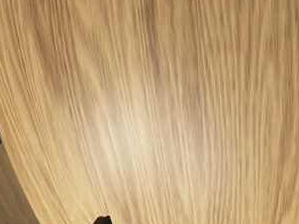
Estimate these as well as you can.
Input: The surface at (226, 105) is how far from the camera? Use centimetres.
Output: Around 22 cm.
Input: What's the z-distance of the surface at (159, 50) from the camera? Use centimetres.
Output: Around 22 cm.
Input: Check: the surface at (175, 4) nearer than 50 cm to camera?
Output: Yes.
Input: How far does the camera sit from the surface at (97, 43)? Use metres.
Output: Around 0.23 m.
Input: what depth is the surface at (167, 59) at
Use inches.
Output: Around 9 in.
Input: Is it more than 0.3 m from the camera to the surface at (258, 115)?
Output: No.
